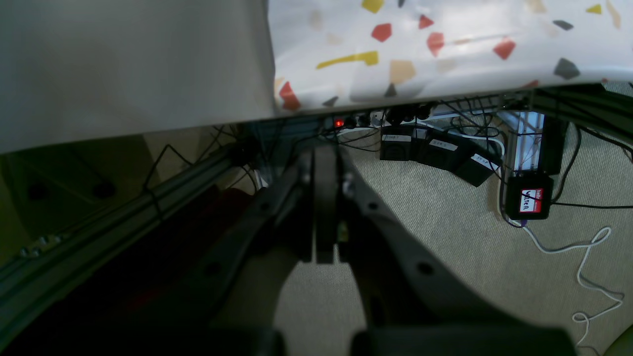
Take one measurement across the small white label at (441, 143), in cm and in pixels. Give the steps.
True size ≈ 7.9 cm
Opposite edges: (431, 141), (457, 148)
Apparent size = √((457 − 431)² + (148 − 141)²) = 27 px
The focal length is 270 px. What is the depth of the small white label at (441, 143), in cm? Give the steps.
Depth = focal length × true size / apparent size = 270 × 7.9 / 27 = 79.0 cm
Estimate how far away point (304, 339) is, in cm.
127.5
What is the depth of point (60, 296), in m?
0.34
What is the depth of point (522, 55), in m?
0.11
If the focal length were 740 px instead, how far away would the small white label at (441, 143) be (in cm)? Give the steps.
Depth = focal length × true size / apparent size = 740 × 7.9 / 27 = 216.5 cm
